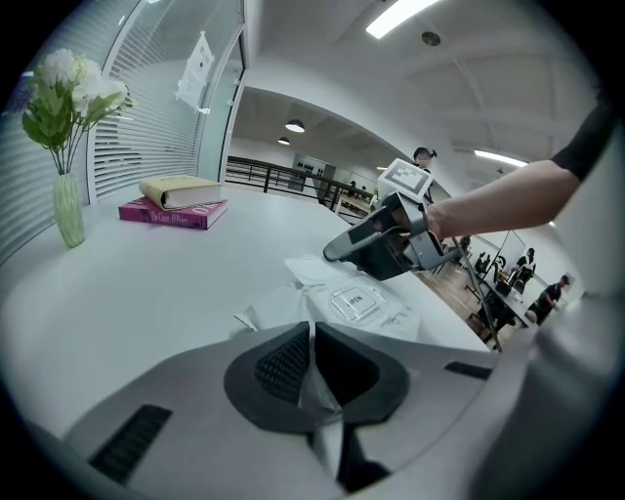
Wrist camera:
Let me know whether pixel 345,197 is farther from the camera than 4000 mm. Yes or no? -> no
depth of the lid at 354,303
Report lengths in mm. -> 125
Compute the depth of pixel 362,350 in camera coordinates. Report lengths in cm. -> 6.1
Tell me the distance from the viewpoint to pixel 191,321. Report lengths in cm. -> 10.9
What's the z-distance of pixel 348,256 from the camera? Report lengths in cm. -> 22.1
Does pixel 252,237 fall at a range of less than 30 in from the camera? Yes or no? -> yes
